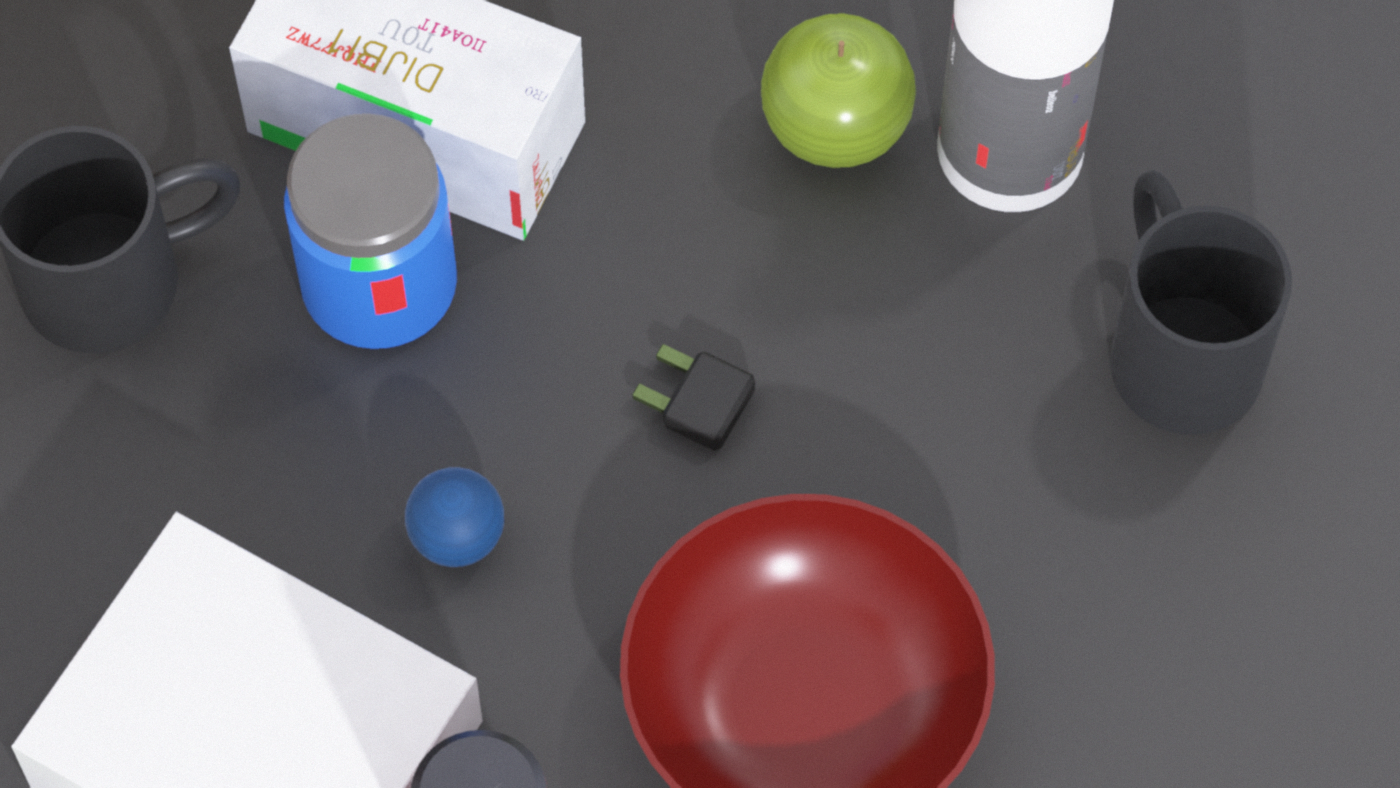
<question>Looking at this photo, what's the depth of the box at (428, 80)? [m] Round it. Return JSON.</question>
<answer>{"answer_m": 1.7}</answer>
<question>Can you tell how far the ball at (454, 517) is from the camera? [m] Round it. Return JSON.</question>
<answer>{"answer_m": 1.6}</answer>
<question>For the log: distance between the jar at (370, 231) and the box at (428, 80)? [m] Round it. Return JSON.</question>
<answer>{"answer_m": 0.1}</answer>
